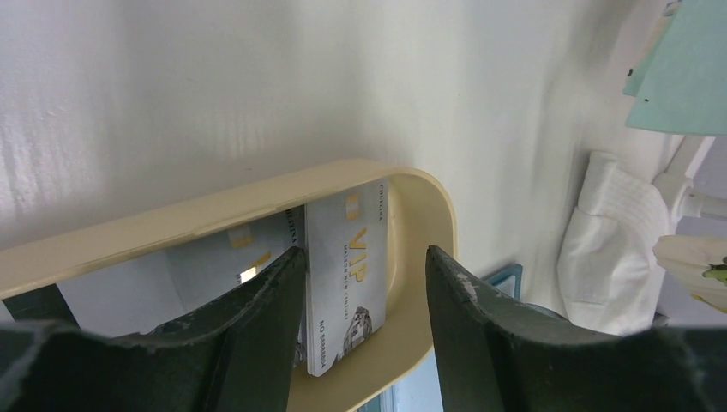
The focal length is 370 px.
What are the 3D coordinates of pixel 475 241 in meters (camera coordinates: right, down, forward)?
(0.073, 0.024, 0.254)

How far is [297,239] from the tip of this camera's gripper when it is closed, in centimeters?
2.9

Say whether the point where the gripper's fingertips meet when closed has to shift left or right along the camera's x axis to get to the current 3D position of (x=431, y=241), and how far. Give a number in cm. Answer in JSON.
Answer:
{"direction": "right", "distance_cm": 3.3}

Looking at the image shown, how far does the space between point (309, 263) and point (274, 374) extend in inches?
2.06

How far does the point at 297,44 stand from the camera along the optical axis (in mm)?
151

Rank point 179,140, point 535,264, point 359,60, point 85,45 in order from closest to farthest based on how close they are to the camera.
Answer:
1. point 85,45
2. point 179,140
3. point 359,60
4. point 535,264

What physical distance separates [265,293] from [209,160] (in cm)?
7.1

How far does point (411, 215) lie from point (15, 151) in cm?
15.1

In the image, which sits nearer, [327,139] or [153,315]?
[153,315]

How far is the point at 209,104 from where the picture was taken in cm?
13.7

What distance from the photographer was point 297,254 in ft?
0.430

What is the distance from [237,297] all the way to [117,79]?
8.5 centimetres

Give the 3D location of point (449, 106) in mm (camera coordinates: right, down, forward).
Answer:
(45, -57, 210)

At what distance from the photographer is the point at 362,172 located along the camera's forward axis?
148 millimetres

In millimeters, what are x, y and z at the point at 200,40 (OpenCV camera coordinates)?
(-60, -59, 130)

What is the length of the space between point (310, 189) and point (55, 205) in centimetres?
8.2

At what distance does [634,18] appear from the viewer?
309mm

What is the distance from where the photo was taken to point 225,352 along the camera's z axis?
6.5 centimetres

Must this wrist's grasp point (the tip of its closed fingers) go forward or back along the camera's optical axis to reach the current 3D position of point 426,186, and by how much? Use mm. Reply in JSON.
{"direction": "forward", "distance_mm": 19}

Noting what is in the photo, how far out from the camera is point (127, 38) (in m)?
0.118

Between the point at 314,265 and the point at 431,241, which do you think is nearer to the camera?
the point at 314,265

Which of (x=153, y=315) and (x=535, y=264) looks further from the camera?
(x=535, y=264)

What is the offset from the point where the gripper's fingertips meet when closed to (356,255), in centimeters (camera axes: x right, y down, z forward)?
(-0.4, 0.3, 1.4)

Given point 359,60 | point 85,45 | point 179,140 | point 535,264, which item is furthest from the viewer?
point 535,264

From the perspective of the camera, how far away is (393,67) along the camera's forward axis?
181 mm

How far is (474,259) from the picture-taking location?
0.259 metres

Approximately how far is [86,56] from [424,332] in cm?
18.0
